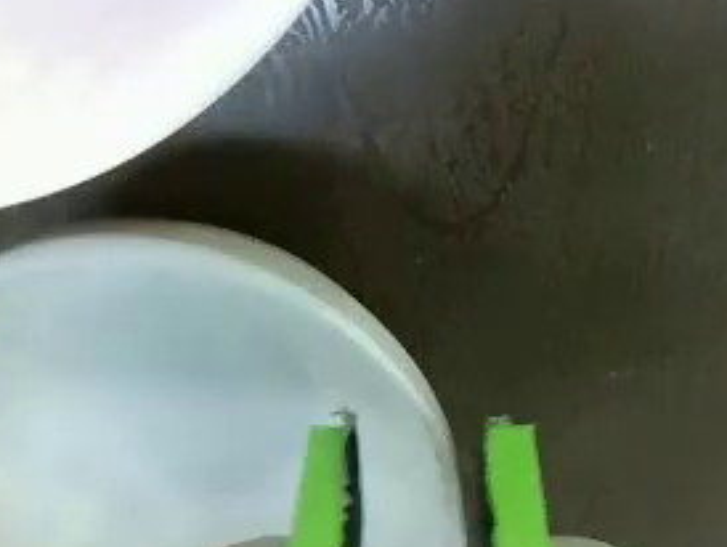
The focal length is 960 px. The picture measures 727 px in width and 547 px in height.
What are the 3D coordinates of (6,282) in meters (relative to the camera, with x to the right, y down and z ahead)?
(-0.064, 0.002, 0.164)

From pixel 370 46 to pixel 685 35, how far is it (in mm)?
64

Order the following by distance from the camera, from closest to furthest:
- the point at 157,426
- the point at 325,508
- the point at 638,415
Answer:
the point at 325,508, the point at 157,426, the point at 638,415

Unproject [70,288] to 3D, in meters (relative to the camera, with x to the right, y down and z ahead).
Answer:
(-0.054, 0.003, 0.173)

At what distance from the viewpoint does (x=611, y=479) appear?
0.741 ft

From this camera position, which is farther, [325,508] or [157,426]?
[157,426]

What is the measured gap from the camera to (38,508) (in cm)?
19.0

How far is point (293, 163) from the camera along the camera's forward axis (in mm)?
198

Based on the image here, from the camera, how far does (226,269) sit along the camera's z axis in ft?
0.52

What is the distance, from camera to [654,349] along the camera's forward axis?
0.21 metres

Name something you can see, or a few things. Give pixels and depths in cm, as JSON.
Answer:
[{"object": "bowl", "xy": [102, 442], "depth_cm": 19.0}]

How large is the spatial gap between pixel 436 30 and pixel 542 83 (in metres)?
0.02

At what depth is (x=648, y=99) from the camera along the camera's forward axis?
188 millimetres

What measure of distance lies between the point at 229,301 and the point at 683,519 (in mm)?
133

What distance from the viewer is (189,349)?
0.592 ft

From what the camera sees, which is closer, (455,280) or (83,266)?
(83,266)

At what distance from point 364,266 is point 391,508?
57mm

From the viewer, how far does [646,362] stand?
8.37 inches
